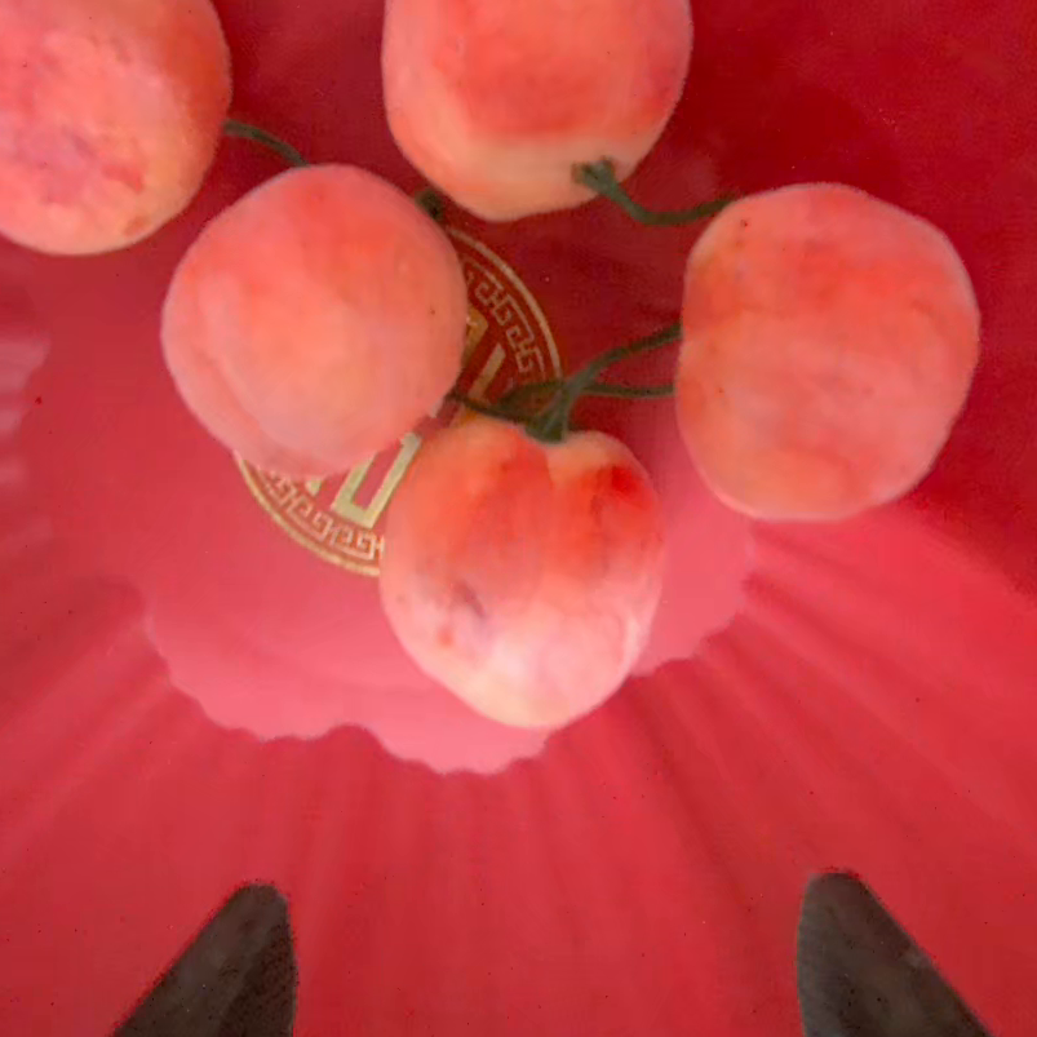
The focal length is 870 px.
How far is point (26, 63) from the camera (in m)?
0.103
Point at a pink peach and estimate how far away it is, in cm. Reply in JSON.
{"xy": [828, 323], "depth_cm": 10.3}
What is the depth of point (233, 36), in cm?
13.6
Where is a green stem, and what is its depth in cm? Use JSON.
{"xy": [595, 177], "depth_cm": 11.6}
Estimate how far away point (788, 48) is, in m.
0.123
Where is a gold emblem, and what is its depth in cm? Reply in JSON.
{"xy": [329, 512], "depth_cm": 15.6}
